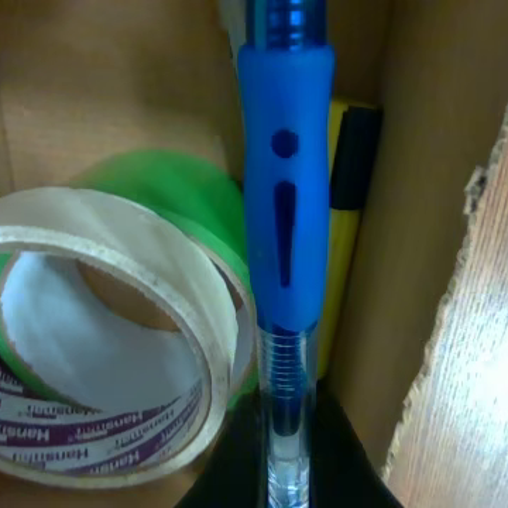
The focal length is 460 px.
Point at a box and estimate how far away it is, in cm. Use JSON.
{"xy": [4, 89], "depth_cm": 15.7}
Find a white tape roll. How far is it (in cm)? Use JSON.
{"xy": [61, 445], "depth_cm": 14.6}
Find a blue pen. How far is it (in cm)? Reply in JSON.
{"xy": [287, 62], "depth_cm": 6.0}
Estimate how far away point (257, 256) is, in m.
0.075
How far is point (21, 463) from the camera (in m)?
0.138
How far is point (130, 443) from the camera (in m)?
0.149
